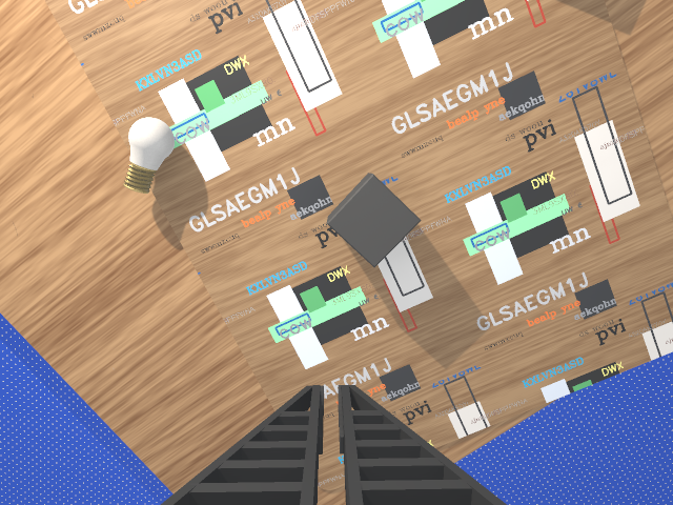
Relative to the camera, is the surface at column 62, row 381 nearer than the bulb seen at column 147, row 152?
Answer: No.
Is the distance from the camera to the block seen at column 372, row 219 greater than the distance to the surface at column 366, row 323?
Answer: No.
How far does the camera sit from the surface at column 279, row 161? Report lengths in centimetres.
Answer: ~28.6 cm.
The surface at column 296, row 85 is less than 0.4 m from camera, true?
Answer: Yes.
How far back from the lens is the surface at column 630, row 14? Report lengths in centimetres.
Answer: ~26.9 cm.
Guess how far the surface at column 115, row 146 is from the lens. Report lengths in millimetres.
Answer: ~287 mm.
